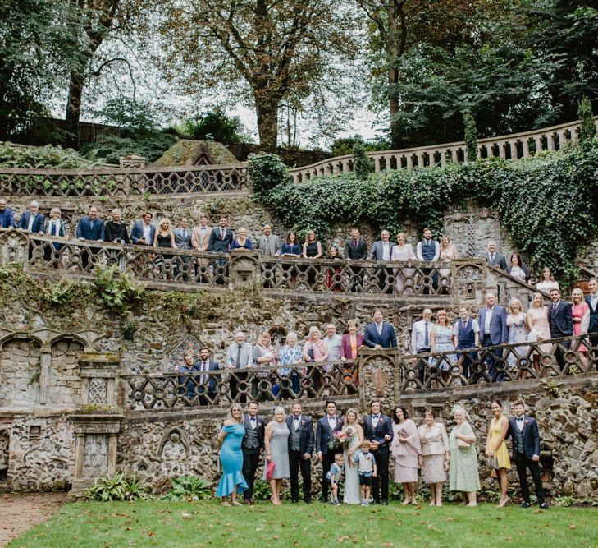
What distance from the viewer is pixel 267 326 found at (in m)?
19.1

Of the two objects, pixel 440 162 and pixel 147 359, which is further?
pixel 440 162

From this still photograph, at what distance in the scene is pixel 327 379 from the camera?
1572 centimetres

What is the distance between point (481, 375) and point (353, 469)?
3197 mm

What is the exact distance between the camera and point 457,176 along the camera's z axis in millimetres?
24125

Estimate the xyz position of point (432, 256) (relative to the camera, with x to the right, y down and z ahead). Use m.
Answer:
(3.15, -0.41, 20.16)

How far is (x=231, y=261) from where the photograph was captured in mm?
19359

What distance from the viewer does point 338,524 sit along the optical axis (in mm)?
12023

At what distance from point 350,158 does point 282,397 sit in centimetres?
1242

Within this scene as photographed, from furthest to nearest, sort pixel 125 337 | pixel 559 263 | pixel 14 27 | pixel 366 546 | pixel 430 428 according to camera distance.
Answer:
pixel 14 27 → pixel 559 263 → pixel 125 337 → pixel 430 428 → pixel 366 546

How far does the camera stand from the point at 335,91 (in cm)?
3231

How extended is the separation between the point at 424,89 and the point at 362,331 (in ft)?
41.8

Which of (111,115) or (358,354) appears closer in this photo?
(358,354)

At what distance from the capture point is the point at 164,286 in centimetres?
1880

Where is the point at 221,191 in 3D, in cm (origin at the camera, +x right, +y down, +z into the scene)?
(-229, -243, 2514)

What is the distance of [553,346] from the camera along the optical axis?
49.6ft

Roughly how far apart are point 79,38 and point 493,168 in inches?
603

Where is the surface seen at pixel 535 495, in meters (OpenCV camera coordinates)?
(3.95, 3.70, 14.30)

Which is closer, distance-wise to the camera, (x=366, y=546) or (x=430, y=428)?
(x=366, y=546)

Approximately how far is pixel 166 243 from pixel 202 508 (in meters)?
7.98

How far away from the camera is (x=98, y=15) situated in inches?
1199

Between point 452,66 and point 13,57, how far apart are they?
1462 cm

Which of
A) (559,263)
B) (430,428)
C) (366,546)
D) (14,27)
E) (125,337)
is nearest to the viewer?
(366,546)
